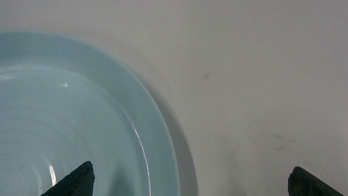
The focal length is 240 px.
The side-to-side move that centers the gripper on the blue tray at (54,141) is 0.071 meters to the left.
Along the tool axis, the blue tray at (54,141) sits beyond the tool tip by 0.026 meters.
